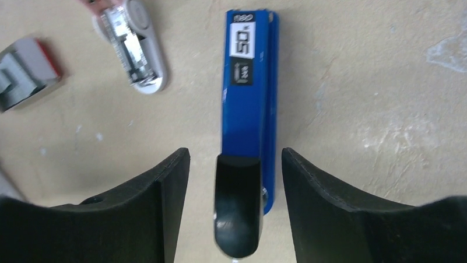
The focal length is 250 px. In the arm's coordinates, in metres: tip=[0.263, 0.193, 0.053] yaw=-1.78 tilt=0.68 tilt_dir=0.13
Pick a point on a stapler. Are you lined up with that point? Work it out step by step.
Stapler: at (248, 100)
Spot straight below the gripper: (235, 153)
Gap right in the image: about 0.007 m
Gap up in the image: about 0.031 m
Image right, in the arm's axes = (cos(yaw), sin(yaw)) = (cos(-1.78), sin(-1.78)) = (-0.208, -0.978)
Image up, in the arm's axes = (-sin(yaw), cos(yaw)) = (0.978, -0.208)
Move = gap right * image right + gap up * image up = 0.007 * (-0.208, -0.978) + 0.031 * (0.978, -0.208) = (0.029, -0.013) m
Target = tip + move = (0.263, 0.193) + (0.029, -0.013) = (0.292, 0.180) m
Length of the move = sqrt(0.029^2 + (-0.013)^2) = 0.032 m
Lined up (within 0.02 m)? 0.032 >= 0.02, so no
